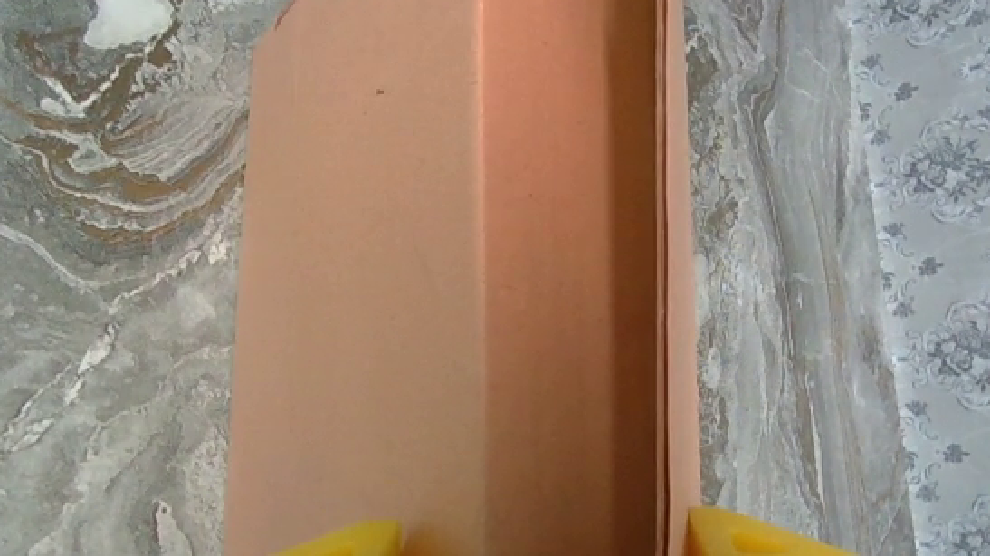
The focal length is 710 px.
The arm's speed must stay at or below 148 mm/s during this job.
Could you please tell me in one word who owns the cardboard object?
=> Unknown
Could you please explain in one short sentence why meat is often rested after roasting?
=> Resting helps the meat keep its juices when it is cut.
how far left or right do the fingers have to go to be in line with the salmon-orange thin cardboard box at (x=475, y=299)
I need it in centimeters. Use signs: + is right.
=> -0.8
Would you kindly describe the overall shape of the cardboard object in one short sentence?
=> It is a long rectangle.
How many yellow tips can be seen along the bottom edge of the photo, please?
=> Two yellow tips.
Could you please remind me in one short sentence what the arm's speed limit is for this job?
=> The arm's speed limit is 148 mm/s.
